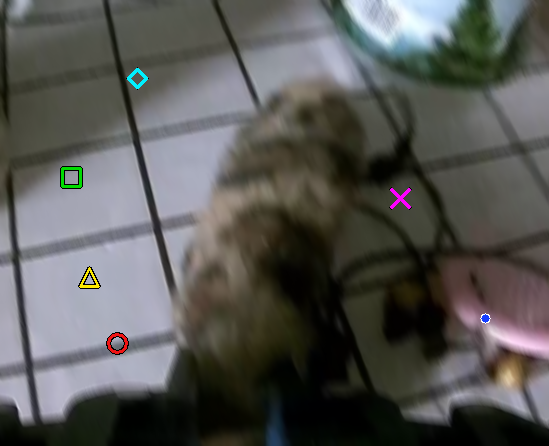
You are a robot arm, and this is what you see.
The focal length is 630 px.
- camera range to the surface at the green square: 212 mm
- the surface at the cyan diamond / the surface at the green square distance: 53 mm
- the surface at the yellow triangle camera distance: 192 mm
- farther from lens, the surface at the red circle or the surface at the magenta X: the surface at the magenta X
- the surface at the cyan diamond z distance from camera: 240 mm
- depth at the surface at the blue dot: 186 mm
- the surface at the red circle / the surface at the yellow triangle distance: 24 mm
